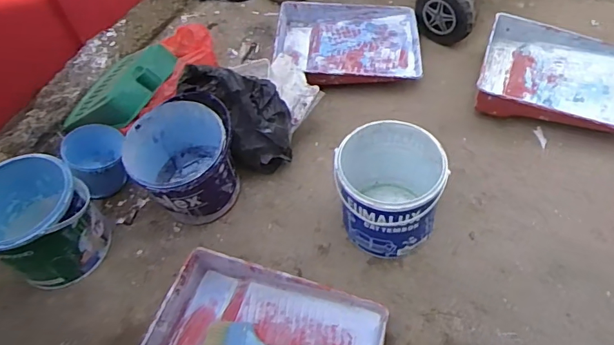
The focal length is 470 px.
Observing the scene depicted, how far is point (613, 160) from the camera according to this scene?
0.98 m

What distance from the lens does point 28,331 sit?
37.42 inches

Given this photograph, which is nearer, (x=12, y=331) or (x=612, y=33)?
(x=12, y=331)

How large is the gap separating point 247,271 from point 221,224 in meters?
0.18

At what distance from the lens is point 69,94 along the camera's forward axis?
131.7 cm

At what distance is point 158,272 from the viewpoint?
38.61 inches

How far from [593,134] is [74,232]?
1.11 meters

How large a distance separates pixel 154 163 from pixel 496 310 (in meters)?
0.75

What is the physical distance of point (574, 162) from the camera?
0.99m

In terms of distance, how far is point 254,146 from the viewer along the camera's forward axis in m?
1.00

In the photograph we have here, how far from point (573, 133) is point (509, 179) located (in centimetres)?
20.5

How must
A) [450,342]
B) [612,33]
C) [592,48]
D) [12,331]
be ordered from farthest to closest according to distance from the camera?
[612,33] → [592,48] → [12,331] → [450,342]

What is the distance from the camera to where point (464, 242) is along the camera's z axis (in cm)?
90.6

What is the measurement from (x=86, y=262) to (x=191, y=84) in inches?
16.70

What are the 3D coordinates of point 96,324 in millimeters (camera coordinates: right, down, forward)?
(-407, 293, 942)

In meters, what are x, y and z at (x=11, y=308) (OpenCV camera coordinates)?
(-0.588, 0.270, 0.975)

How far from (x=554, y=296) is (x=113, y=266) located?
0.86 meters

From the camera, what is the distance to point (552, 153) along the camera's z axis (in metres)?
1.02

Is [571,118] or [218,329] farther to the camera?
[571,118]

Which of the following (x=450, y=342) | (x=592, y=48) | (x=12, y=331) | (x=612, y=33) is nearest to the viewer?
(x=450, y=342)

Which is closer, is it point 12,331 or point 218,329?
point 218,329

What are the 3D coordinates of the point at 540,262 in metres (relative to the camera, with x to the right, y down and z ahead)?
(0.431, 0.165, 0.865)

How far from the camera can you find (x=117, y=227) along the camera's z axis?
1.06m
